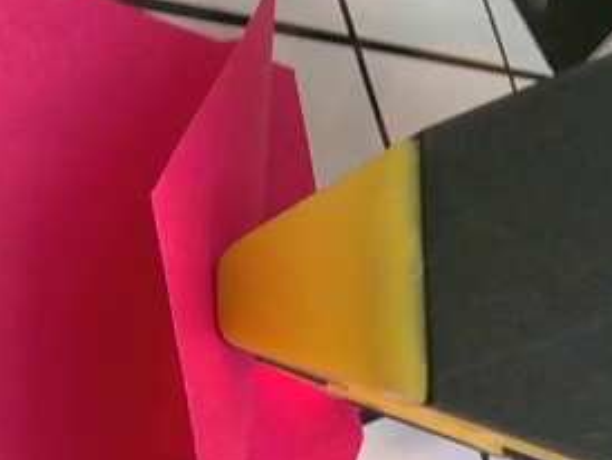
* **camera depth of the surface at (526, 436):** 11.1 cm
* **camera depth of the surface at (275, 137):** 21.6 cm
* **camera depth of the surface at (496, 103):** 11.9 cm
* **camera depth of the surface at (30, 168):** 15.8 cm
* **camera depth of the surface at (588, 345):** 11.2 cm
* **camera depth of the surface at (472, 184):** 11.6 cm
